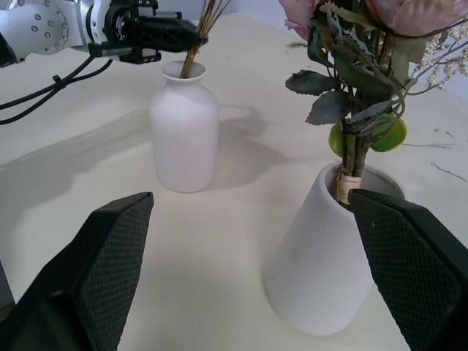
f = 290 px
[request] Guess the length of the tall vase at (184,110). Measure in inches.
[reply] Around 5.6 inches.
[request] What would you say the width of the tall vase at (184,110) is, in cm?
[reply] Around 7.1 centimeters.
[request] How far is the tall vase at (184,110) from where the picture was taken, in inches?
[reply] Around 11.1 inches.
